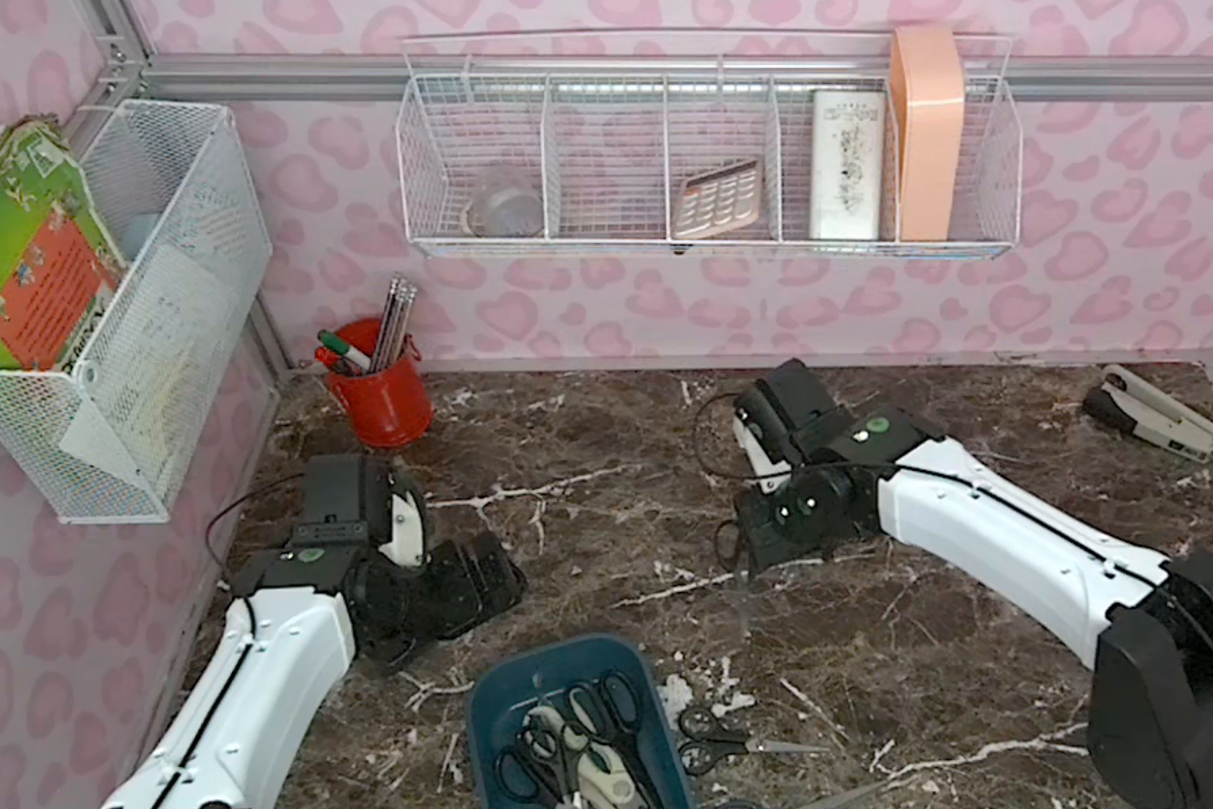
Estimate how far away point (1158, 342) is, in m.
1.262
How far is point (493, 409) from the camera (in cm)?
119.8
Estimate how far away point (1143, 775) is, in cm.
55.5
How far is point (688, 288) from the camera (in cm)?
119.8
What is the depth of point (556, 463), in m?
1.141
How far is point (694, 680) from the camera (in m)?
0.971
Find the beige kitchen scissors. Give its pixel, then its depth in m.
(592, 759), 0.900 m
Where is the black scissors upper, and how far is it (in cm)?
(608, 707), 92.9 cm
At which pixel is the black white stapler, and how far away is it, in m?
(1122, 401), 1.165 m
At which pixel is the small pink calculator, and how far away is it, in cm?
(730, 194), 96.5 cm
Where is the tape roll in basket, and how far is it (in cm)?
(497, 212), 94.9 cm
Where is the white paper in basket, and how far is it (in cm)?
(160, 327), 87.4 cm
